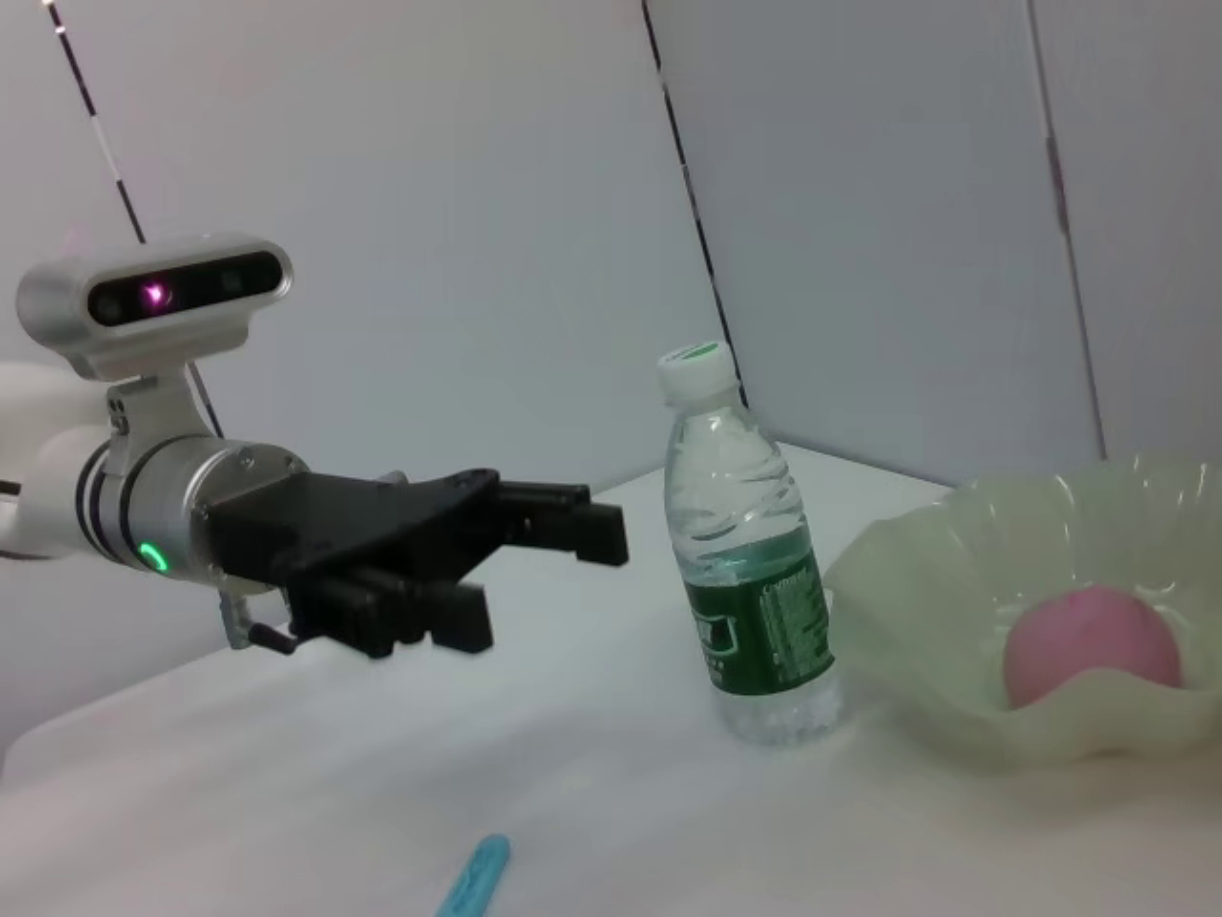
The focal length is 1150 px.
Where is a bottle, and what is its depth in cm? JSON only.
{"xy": [739, 535], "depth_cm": 48.2}
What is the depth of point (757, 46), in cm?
76.3
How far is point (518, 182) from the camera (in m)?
0.86
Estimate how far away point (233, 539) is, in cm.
39.0
